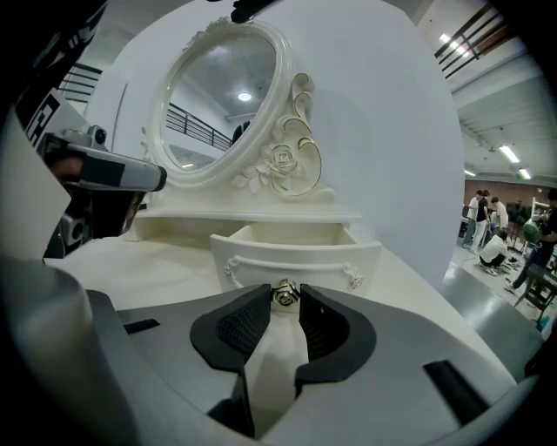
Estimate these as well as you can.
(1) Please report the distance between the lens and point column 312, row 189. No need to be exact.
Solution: about 264 mm
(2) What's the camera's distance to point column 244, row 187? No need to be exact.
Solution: about 300 mm
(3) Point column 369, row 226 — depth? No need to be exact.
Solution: about 277 mm
